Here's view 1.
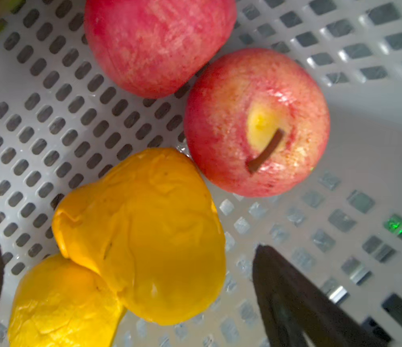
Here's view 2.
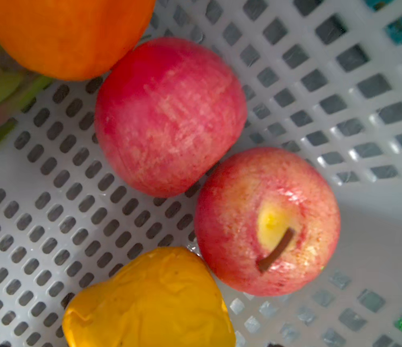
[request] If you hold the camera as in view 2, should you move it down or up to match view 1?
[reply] down
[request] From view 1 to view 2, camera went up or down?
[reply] up
